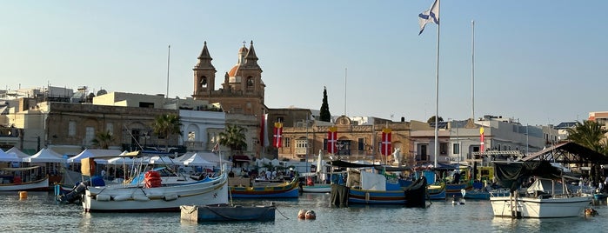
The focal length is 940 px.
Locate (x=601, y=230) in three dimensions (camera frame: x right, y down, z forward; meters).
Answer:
(11.87, 4.56, 37.66)

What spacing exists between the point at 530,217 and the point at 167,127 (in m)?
43.3

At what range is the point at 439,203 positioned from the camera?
186 feet

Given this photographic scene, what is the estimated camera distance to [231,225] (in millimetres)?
36750

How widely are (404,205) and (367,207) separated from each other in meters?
2.95

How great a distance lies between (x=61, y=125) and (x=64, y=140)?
125 cm

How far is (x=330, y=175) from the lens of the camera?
77.9m

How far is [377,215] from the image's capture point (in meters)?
45.1

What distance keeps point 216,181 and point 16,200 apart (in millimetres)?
15714

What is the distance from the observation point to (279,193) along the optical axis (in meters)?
59.5

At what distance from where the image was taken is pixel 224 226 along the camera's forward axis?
36.3 m

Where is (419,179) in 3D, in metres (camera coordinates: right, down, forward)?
(6.66, 3.63, 54.34)

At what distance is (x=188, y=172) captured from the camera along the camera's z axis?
3059 inches

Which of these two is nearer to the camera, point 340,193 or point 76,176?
point 340,193

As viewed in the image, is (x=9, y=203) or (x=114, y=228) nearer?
(x=114, y=228)

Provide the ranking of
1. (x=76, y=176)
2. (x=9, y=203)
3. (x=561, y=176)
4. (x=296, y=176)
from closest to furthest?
(x=561, y=176), (x=9, y=203), (x=76, y=176), (x=296, y=176)

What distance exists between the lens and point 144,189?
41.8 m

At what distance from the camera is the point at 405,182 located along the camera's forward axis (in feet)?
201

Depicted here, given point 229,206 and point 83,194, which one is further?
point 83,194

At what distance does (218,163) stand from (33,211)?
26994 millimetres

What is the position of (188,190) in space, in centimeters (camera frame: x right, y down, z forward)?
(-516, 332, 4212)

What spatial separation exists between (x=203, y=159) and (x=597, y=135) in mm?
32608

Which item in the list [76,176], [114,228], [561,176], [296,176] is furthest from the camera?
[296,176]
